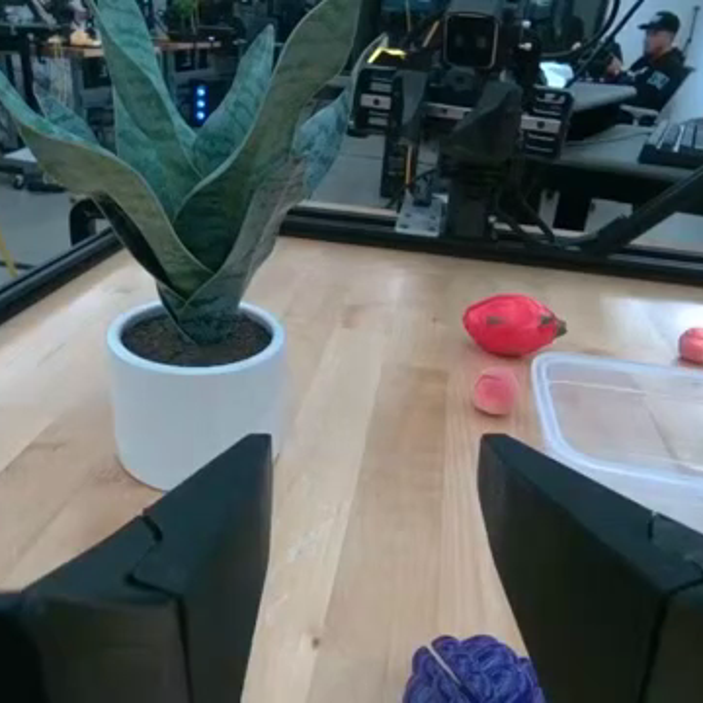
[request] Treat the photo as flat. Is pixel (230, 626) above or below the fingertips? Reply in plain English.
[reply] Pixel (230, 626) appears below the fingertips in the photo.
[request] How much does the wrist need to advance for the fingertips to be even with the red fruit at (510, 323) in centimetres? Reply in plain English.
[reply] Roughly 36.4cm ahead of the tips.
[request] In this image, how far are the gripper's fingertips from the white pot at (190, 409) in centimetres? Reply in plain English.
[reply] roughly 21.4cm
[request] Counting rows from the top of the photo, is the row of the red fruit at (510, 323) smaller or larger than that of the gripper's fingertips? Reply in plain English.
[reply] The row number is smaller for the red fruit at (510, 323).
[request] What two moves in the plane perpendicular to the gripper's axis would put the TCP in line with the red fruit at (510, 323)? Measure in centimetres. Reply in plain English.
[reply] Shift 13.0cm right and 8.3cm down.
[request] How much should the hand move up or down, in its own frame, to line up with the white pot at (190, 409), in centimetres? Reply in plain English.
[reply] Go 7.4cm down.
